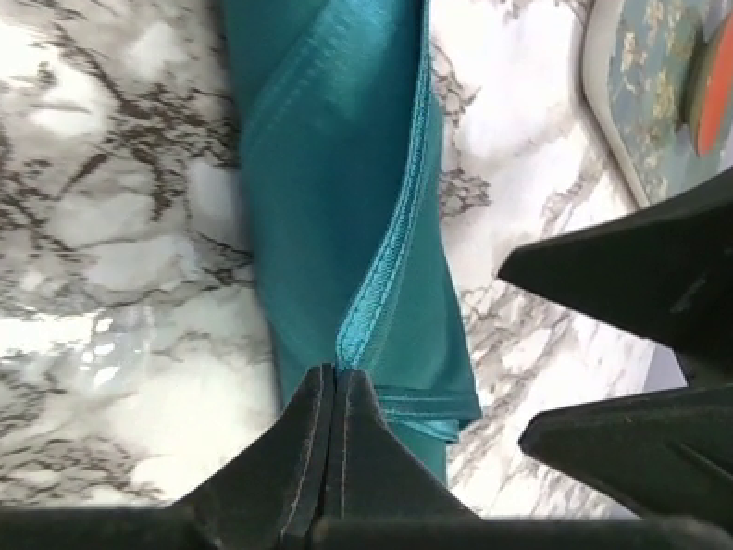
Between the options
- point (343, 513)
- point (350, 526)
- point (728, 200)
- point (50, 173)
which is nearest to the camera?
point (350, 526)

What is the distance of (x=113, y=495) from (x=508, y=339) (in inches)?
10.42

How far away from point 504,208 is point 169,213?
21.0cm

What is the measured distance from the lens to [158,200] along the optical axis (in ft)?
0.573

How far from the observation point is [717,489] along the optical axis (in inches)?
7.25

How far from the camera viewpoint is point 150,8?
160 millimetres

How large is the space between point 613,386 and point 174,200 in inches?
23.08

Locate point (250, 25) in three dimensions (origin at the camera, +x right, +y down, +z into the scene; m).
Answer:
(-0.026, -0.056, 0.163)

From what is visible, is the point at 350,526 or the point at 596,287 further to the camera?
the point at 596,287

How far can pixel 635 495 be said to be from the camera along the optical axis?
0.190 m

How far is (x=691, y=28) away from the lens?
0.544 m

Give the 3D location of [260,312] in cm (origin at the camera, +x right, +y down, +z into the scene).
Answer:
(-3.2, 1.1, 21.8)

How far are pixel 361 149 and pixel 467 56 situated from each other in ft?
0.431

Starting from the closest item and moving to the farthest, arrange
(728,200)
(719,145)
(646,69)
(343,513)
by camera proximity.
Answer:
(343,513) → (728,200) → (646,69) → (719,145)

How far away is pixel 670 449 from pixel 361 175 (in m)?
0.103

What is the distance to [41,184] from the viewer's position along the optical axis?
149 millimetres

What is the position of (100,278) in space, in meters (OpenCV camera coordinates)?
(-0.061, 0.001, 0.167)

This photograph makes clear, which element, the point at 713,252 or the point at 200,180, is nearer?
the point at 200,180

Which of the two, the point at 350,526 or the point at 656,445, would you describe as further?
the point at 656,445

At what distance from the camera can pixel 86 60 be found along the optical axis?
0.150 meters

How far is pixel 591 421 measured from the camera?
7.13 inches

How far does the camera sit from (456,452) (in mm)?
384

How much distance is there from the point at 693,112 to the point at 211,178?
50.2cm
